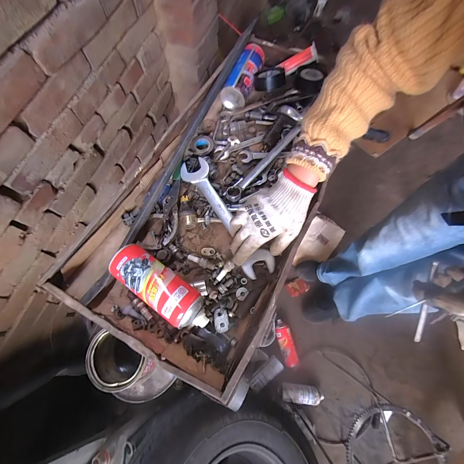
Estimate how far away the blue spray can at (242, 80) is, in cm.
57.5
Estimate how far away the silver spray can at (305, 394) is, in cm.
94.6
